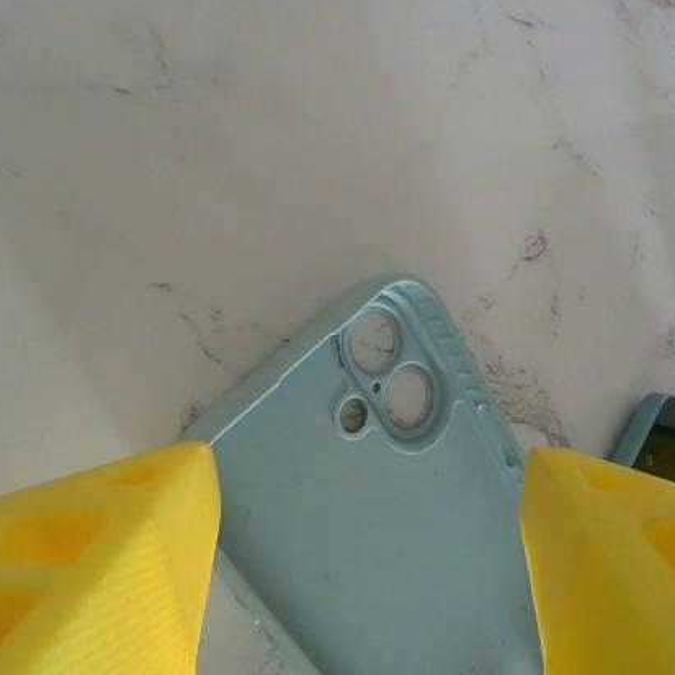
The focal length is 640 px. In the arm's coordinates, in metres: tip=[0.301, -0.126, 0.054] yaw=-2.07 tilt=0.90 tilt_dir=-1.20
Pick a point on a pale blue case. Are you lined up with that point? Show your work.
Pale blue case: at (353, 530)
Going straight down, the gripper lands at: (238, 447)
Offset right in the picture ≈ 0.029 m
Offset up in the picture ≈ -0.020 m
Picture right, in the arm's axes = (cos(yaw), sin(yaw)) = (cos(-2.07), sin(-2.07)) = (-0.479, -0.878)
Picture up, in the arm's axes = (-sin(yaw), cos(yaw)) = (0.878, -0.479)
Move = offset right · picture right + offset up · picture up = 0.029 · (-0.479, -0.878) + (-0.020) · (0.878, -0.479) = (-0.031, -0.016) m
New position = tip + move = (0.301, -0.126) + (-0.031, -0.016) = (0.270, -0.142) m
Distance to move = √((-0.031)² + (-0.016)²) = 0.035 m
Lined up (within 0.02 m)? 0.035 ≥ 0.02, so no
